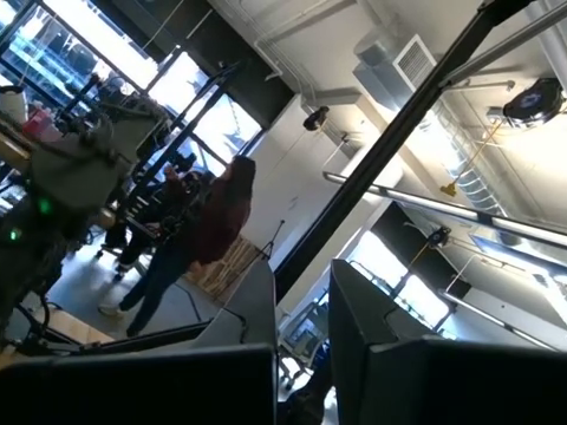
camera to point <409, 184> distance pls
4.14 metres

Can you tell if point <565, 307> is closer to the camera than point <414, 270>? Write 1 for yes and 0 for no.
1

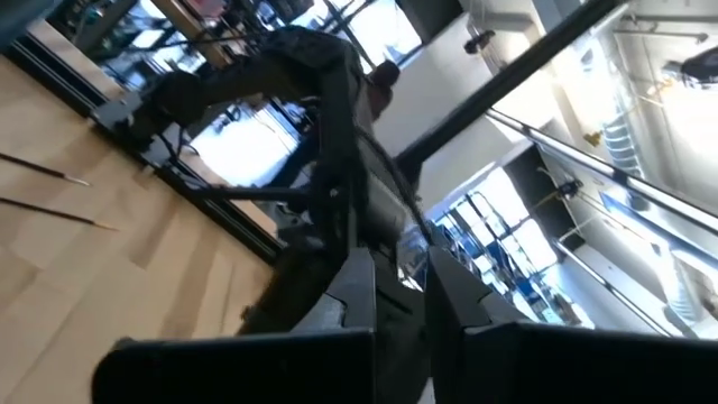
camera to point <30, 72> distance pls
0.53 metres

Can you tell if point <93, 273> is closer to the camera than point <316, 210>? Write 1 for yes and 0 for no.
0

